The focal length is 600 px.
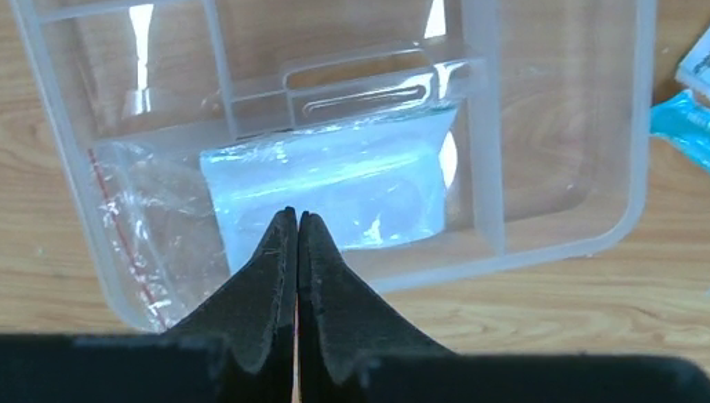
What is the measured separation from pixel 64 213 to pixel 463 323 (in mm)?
176

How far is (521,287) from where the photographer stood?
0.274 metres

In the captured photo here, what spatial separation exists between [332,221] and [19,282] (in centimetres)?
12.8

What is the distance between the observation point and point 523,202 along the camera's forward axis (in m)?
0.255

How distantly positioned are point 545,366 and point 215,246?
0.215m

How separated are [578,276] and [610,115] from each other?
0.075 meters

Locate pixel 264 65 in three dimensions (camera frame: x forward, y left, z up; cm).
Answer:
(21.2, 3.3, 4.9)

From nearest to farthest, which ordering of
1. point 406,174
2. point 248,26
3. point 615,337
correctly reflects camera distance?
point 248,26 < point 406,174 < point 615,337

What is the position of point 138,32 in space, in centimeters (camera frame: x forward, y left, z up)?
(19.9, 7.6, 5.9)

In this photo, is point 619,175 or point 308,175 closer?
point 308,175

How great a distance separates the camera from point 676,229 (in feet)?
0.901

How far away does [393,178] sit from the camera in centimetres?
22.8

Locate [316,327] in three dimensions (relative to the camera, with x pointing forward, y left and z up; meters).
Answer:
(0.081, 0.005, -0.017)

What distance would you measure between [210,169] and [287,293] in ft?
0.357

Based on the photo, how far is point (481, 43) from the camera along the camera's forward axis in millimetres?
223

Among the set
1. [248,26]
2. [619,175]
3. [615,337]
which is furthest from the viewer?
[615,337]

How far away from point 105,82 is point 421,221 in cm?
13.0

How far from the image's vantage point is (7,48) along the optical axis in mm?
193

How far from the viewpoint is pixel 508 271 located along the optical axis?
269 millimetres

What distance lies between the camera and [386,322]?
3.32 inches

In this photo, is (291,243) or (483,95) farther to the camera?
(483,95)

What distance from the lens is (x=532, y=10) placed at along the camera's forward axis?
22.1 cm

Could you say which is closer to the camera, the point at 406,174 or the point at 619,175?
the point at 406,174
